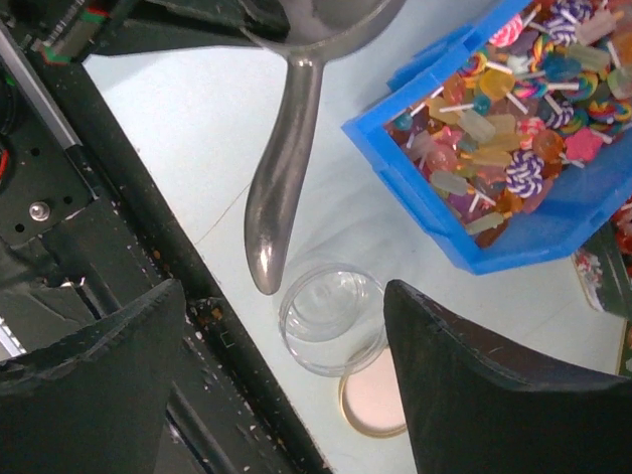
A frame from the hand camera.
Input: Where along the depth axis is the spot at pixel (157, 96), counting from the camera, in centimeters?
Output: Approximately 32.0 cm.
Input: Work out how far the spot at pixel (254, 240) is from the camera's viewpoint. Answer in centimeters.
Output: Around 16.8 cm.
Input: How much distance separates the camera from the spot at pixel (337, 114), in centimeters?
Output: I'd say 35.6 cm.
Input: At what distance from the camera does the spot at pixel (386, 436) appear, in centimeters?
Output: Approximately 39.5 cm.
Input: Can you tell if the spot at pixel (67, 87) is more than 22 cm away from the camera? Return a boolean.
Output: True
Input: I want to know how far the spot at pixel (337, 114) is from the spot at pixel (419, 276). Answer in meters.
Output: Close to 0.158 m.
